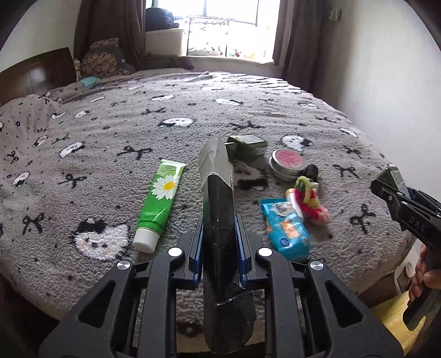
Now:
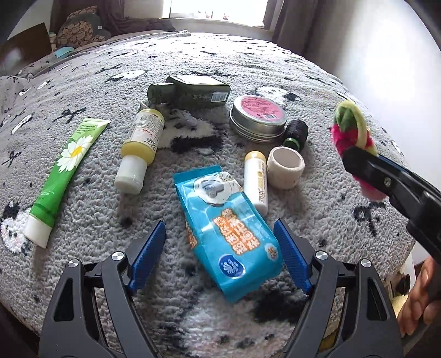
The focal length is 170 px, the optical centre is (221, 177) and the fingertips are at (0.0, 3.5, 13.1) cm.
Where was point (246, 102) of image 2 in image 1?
[279, 154]
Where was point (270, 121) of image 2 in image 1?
[296, 168]
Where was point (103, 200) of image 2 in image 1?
[201, 218]
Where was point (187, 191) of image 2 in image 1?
[269, 208]
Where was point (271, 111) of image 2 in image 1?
[295, 160]
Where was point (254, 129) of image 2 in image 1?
[286, 173]
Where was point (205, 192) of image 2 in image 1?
[277, 210]
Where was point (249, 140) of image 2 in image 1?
[283, 180]
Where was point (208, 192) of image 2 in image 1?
[279, 210]
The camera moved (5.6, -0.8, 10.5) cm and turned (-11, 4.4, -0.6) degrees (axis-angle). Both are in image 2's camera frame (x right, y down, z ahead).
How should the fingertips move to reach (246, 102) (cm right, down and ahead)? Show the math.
Same point in image 1: (279, 154)
Lens distortion: too large to triangulate
Estimated depth: about 18.4 cm
Right of the camera: about 3.0 cm
Down from the camera: about -8.8 cm
Offset = (right, down, depth) - fingertips = (3.0, -8.8, 18.4) - (0.0, 3.5, 13.1) = (3.0, -12.3, 5.3) cm
Between the fingers? no
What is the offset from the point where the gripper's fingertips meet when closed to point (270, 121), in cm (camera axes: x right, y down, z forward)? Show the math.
Same point in image 1: (296, 168)
Lens distortion: too large to triangulate
Estimated depth: about 16.6 cm
Right of the camera: about 5.2 cm
Down from the camera: about -5.8 cm
Offset = (right, down, depth) - fingertips = (5.2, -5.8, 16.6) - (0.0, 3.5, 13.1) = (5.2, -9.3, 3.5) cm
Between the fingers? no
